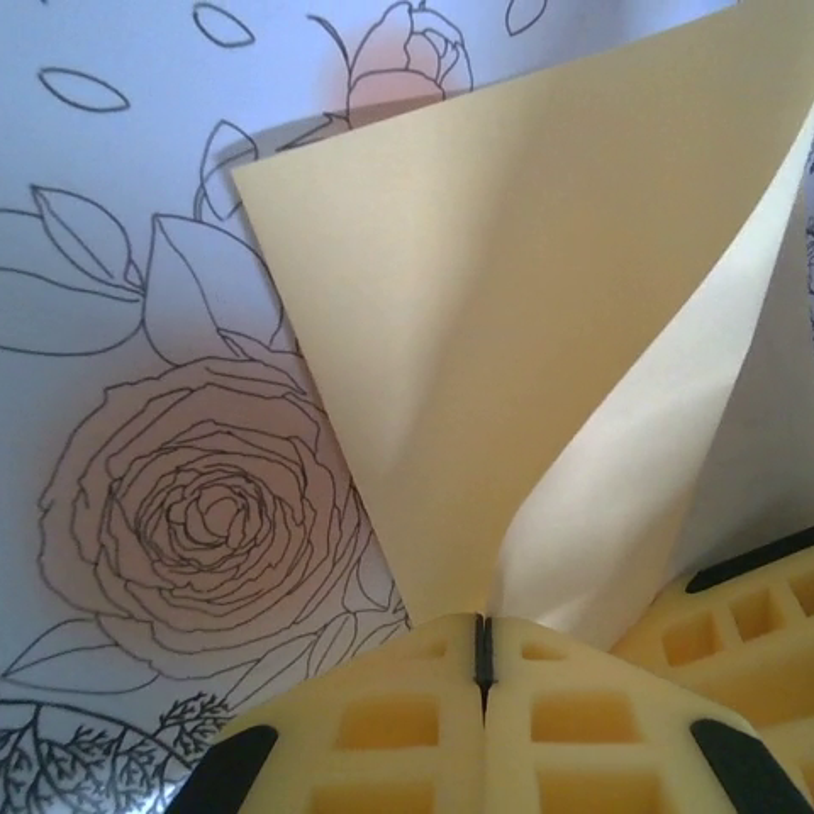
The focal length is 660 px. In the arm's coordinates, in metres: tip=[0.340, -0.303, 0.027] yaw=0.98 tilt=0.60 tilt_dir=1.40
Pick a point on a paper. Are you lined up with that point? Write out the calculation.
Paper: pixel (601, 373)
Spot straight below the gripper: (458, 627)
Error right in the picture ≈ 0.020 m
Error up in the picture ≈ 0.037 m
Picture right, in the arm's axes = (cos(yaw), sin(yaw)) = (cos(0.98), sin(0.98)) = (0.557, 0.830)
Picture up, in the arm's axes = (-sin(yaw), cos(yaw)) = (-0.830, 0.557)
Move = error right * picture right + error up * picture up = 0.020 * (0.557, 0.830) + 0.037 * (-0.830, 0.557) = (-0.020, 0.037) m
Target = tip + move = (0.340, -0.303) + (-0.020, 0.037) = (0.320, -0.266) m
Distance to move = sqrt((-0.020)^2 + 0.037^2) = 0.042 m
Lined up (within 0.02 m)? 0.042 >= 0.02, so no
